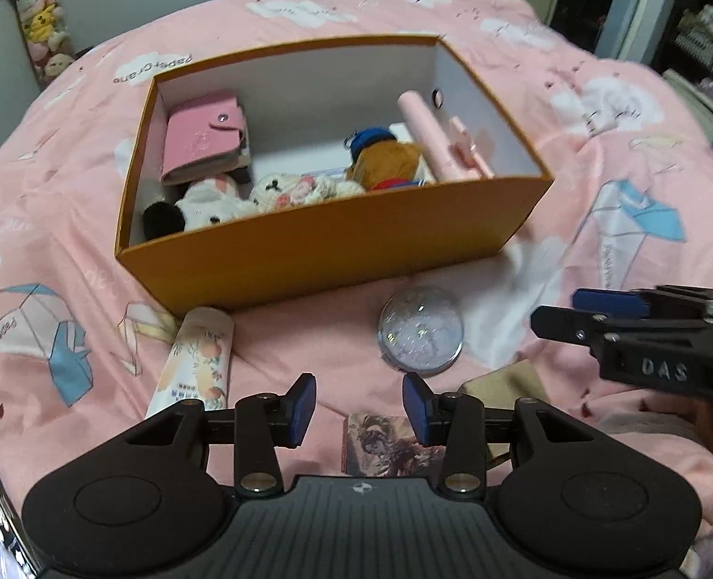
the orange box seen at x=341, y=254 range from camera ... 23.5 centimeters.
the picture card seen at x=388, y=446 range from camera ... 20.9 centimeters.
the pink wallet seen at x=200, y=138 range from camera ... 25.8 centimeters.
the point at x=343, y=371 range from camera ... 25.1 centimeters.
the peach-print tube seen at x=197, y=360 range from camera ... 22.0 centimeters.
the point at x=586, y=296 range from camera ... 19.4 centimeters.
